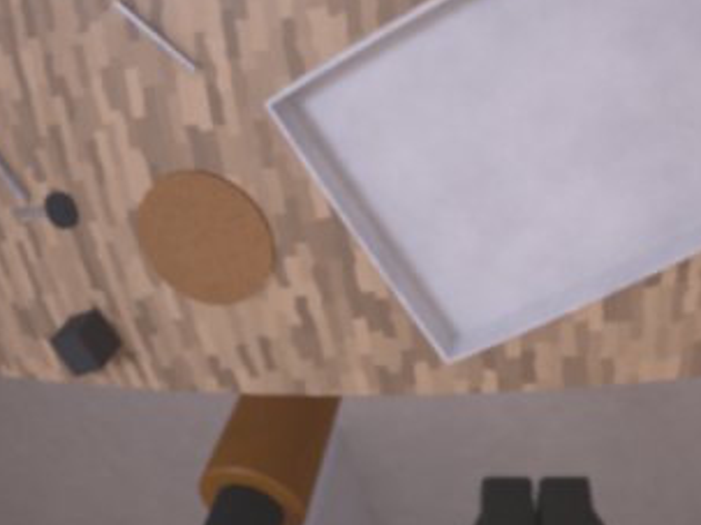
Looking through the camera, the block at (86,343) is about 429 mm away.
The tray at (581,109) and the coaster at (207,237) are 229 mm apart.
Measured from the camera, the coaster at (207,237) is 393 mm away.
